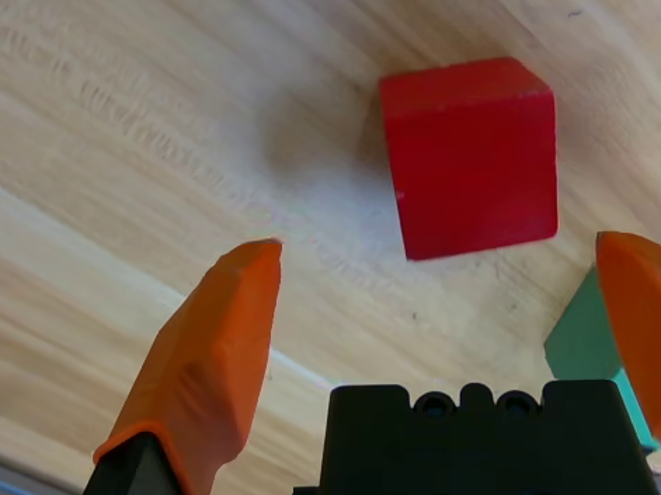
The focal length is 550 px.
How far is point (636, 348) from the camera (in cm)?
11.8
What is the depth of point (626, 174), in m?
0.180
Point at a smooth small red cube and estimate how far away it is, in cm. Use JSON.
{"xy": [472, 156], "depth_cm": 12.9}
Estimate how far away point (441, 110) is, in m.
0.124
